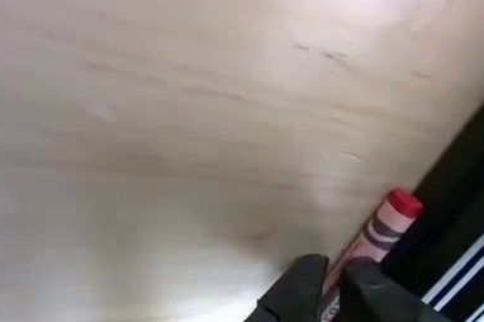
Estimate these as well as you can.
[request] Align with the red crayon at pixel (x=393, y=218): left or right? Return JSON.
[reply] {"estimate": "right"}
